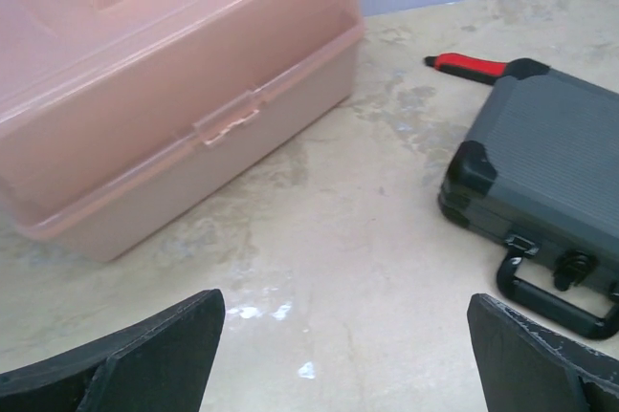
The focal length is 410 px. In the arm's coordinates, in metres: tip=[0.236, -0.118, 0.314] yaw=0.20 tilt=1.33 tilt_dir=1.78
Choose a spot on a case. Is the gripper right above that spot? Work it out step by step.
Case: pixel (615, 193)
Spot straight below the gripper: (356, 398)
Offset right in the image ≈ 0.261 m
Offset up in the image ≈ 0.184 m
Image right, in the arm's axes = (cos(yaw), sin(yaw)) = (cos(0.20), sin(0.20)) = (0.980, 0.199)
Image up, in the arm's axes = (-sin(yaw), cos(yaw)) = (-0.199, 0.980)
Move = offset right × image right + offset up × image up = 0.261 × (0.980, 0.199) + 0.184 × (-0.199, 0.980) = (0.219, 0.232) m
Target = tip + move = (0.236, -0.118) + (0.219, 0.232) = (0.455, 0.114) m
Length of the move = √(0.219² + 0.232²) = 0.319 m
Lined up (within 0.02 m)? 0.319 ≥ 0.02, so no
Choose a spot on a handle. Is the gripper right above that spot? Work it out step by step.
Handle: pixel (595, 327)
Spot straight below the gripper: (356, 398)
Offset right in the image ≈ 0.251 m
Offset up in the image ≈ 0.069 m
Image right, in the arm's axes = (cos(yaw), sin(yaw)) = (cos(0.20), sin(0.20)) = (0.980, 0.199)
Image up, in the arm's axes = (-sin(yaw), cos(yaw)) = (-0.199, 0.980)
Move = offset right × image right + offset up × image up = 0.251 × (0.980, 0.199) + 0.069 × (-0.199, 0.980) = (0.232, 0.118) m
Target = tip + move = (0.236, -0.118) + (0.232, 0.118) = (0.468, 0.000) m
Length of the move = √(0.232² + 0.118²) = 0.260 m
Lined up (within 0.02 m)? 0.260 ≥ 0.02, so no
